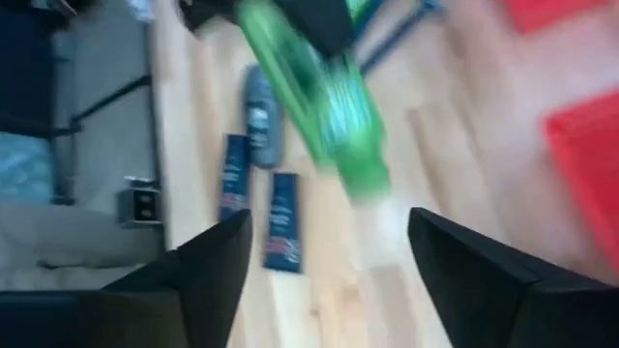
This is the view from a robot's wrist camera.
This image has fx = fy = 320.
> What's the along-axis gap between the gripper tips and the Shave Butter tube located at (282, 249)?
About 7.0 in along the axis.
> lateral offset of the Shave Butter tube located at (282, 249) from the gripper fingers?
Roughly 1.4 in to the left.
